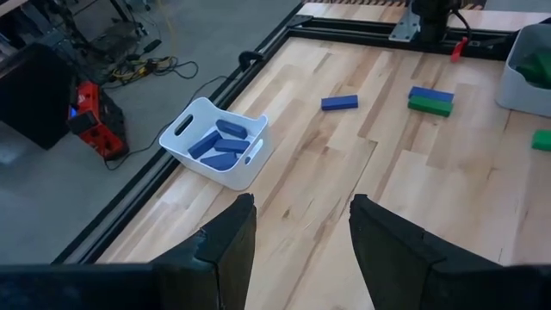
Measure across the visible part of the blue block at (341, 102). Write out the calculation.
Physical span ≈ 7.5 cm
Endpoints: (321, 104), (358, 101)
Span in pixels = √((358 - 321)² + (104 - 101)²) = 37 px
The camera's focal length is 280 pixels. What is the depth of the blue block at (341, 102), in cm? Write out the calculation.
Depth = focal length × physical span / span in pixels = 280 × 7.5 / 37 = 56.8 cm
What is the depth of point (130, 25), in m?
3.101
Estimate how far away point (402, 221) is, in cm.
8.0
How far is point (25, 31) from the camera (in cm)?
243.0
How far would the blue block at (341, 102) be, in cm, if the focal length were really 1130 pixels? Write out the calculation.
Depth = focal length × physical span / span in pixels = 1130 × 7.5 / 37 = 229.1 cm
